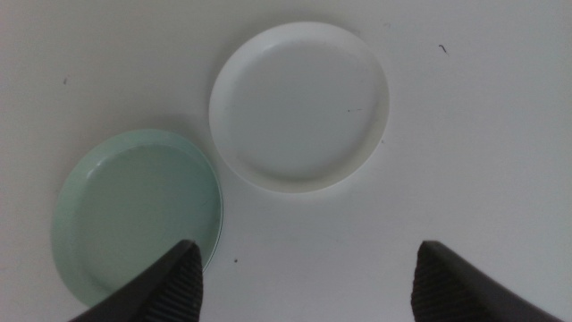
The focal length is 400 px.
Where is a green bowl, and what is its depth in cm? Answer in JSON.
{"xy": [139, 201], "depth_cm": 44.2}
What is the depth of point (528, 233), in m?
0.361
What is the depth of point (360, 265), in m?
0.382
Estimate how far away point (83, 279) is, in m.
0.429
